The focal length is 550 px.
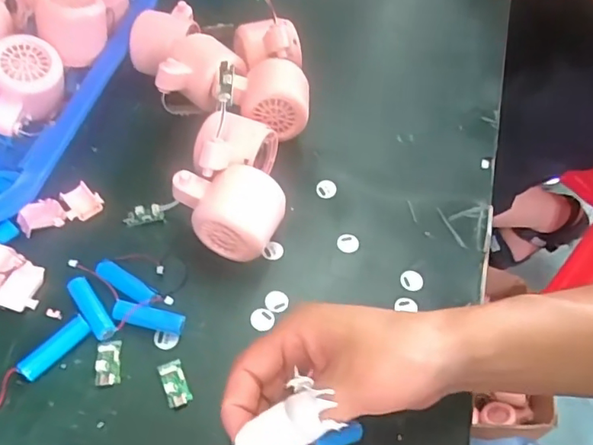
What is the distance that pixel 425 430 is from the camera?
0.352 metres

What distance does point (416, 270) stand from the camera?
422 millimetres

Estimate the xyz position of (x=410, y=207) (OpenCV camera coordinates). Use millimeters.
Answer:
(95, -12, 459)

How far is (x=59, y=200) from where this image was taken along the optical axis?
43.1cm

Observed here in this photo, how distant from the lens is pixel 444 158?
19.40 inches

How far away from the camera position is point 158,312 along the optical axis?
0.379 meters

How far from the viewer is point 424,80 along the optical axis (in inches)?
21.36

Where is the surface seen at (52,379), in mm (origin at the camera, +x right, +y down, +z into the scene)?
(-158, 101, 358)

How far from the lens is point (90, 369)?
0.362 meters

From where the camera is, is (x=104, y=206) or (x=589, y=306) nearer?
(x=589, y=306)

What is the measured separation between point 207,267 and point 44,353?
12.4 cm

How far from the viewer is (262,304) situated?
40.0 cm

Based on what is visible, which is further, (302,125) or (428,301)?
(302,125)

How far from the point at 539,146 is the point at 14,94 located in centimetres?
61.6

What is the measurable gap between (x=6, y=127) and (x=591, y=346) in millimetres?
442

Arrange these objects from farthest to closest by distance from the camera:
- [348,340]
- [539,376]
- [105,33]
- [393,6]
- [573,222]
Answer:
[573,222]
[393,6]
[105,33]
[539,376]
[348,340]

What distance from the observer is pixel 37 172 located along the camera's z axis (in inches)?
16.22

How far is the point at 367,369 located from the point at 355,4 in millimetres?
475

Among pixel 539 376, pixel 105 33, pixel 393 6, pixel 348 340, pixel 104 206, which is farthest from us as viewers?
pixel 393 6

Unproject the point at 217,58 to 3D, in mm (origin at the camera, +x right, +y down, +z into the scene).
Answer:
(-69, -143, 482)

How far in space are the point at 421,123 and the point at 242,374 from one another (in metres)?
0.312

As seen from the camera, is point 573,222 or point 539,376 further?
point 573,222
